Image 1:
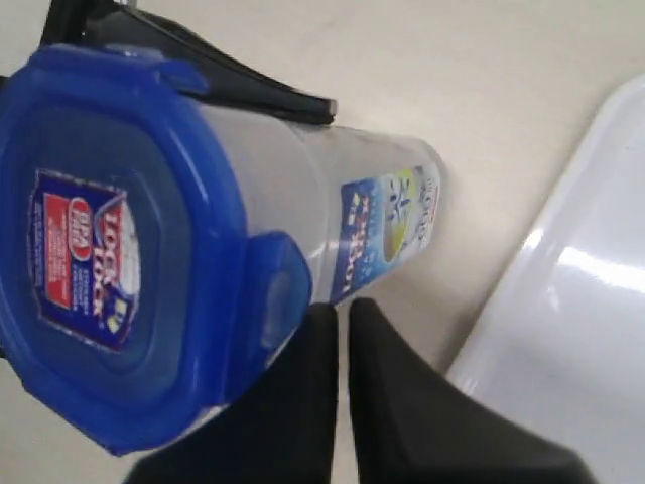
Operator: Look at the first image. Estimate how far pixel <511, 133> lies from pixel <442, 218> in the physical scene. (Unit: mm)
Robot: Straight line: 51 mm.
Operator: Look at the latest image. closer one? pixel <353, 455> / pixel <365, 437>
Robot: Pixel <365, 437> is nearer the lens.
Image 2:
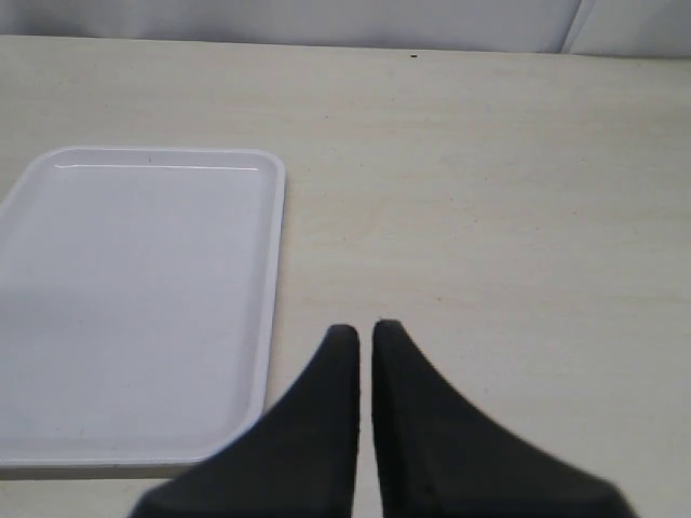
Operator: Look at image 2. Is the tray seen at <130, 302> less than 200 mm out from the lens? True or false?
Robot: false
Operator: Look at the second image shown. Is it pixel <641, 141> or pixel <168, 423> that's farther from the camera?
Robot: I think pixel <641, 141>.
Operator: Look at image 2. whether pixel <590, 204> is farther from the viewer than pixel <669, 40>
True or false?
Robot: false
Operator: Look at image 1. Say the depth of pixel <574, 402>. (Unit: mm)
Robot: I'd estimate 232 mm.
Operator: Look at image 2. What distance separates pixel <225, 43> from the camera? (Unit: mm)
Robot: 625 mm.
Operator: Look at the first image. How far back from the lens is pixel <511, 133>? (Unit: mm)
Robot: About 237 mm from the camera.
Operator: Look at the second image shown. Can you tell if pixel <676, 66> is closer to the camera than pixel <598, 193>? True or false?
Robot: false
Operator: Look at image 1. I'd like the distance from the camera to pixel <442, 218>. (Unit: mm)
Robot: Maybe 246 mm.
